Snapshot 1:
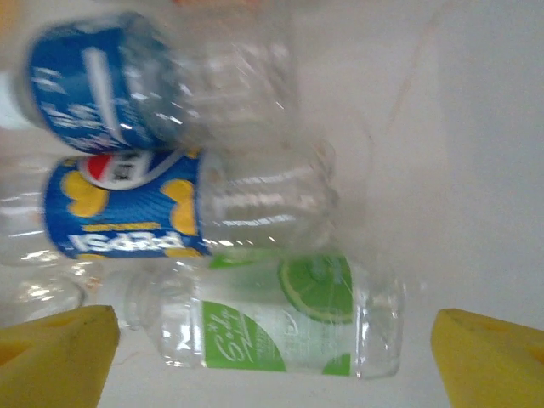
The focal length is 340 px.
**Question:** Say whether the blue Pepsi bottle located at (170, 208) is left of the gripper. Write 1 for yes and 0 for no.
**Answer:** 1

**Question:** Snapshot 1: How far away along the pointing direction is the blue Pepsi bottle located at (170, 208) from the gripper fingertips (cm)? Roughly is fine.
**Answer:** 6 cm

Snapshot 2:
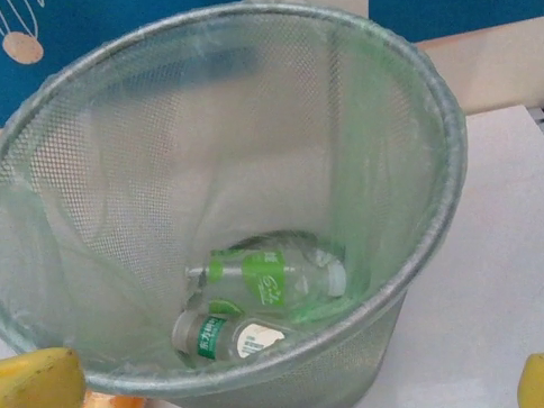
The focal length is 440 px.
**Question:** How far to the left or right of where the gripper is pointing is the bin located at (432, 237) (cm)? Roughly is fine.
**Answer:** right by 6 cm

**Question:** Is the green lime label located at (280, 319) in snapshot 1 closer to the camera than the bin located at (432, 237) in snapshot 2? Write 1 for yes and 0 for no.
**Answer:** 1

